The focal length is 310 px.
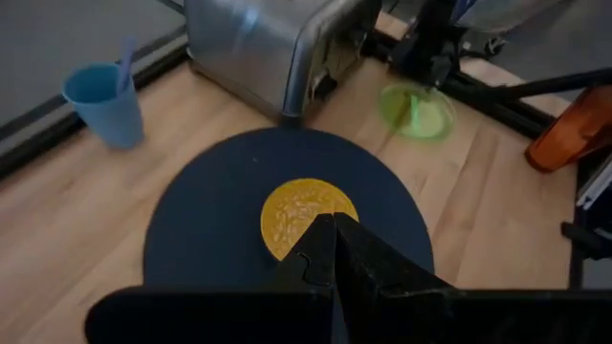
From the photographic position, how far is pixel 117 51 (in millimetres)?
1758

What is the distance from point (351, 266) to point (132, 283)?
14.75 inches

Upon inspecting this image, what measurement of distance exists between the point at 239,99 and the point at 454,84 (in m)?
0.435

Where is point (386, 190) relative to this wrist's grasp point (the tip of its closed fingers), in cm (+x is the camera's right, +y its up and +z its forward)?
(11.3, -0.6, 37.6)

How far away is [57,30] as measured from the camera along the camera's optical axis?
1.778 meters

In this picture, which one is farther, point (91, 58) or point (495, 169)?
point (91, 58)

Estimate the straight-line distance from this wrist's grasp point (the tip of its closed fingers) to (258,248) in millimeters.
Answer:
316

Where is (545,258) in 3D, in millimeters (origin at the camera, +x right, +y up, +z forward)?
(365, -129, 471)

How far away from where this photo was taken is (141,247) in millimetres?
385

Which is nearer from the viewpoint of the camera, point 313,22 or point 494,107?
point 313,22

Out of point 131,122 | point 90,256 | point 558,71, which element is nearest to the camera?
point 90,256

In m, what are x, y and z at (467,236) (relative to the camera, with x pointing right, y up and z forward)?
(0.243, -0.094, 0.470)

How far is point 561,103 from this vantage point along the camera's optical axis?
0.696 m

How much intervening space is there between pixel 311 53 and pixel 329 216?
0.363 meters

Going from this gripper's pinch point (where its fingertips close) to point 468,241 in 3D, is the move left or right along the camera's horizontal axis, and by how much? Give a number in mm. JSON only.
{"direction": "right", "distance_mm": 232}

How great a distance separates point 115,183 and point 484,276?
53.5 cm

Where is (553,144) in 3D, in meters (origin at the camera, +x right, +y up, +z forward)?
(0.428, 0.053, 0.535)

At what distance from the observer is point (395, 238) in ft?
1.458

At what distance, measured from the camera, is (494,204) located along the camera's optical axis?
51.2cm

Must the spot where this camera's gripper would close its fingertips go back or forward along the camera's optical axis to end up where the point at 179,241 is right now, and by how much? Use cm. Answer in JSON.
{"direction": "forward", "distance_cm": 28.5}

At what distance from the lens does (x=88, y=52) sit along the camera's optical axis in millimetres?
1721

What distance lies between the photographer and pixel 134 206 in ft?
1.352

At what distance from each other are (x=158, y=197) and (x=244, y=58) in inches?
9.50

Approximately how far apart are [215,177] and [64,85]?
0.214 meters

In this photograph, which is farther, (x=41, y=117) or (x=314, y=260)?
(x=41, y=117)

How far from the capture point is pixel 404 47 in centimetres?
63.3

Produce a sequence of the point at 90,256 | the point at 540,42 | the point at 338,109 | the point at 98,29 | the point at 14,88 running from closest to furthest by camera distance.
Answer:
the point at 90,256 < the point at 338,109 < the point at 14,88 < the point at 98,29 < the point at 540,42
